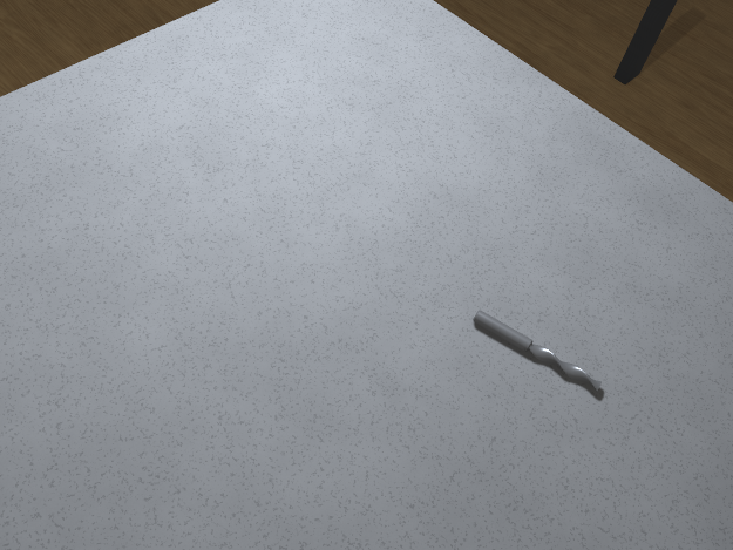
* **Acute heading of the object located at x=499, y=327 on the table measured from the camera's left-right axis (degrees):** 32
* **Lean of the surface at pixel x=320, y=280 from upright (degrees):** 90
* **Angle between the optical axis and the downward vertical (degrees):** 38
